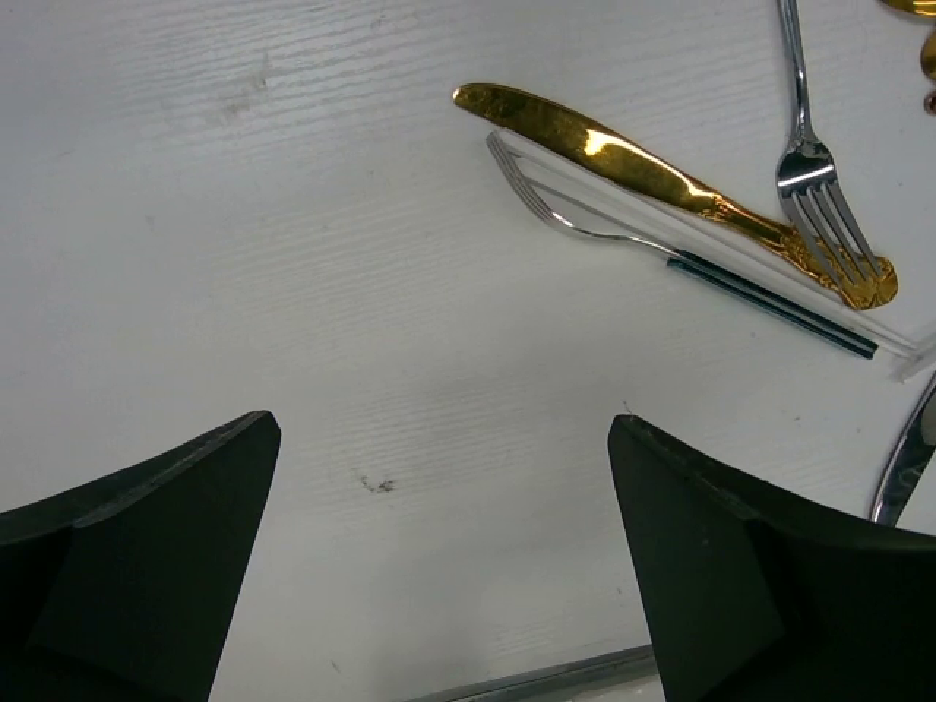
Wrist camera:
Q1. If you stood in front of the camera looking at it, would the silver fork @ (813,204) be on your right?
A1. no

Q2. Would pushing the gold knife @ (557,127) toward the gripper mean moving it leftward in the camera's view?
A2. yes

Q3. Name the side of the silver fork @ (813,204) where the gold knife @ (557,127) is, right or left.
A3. left

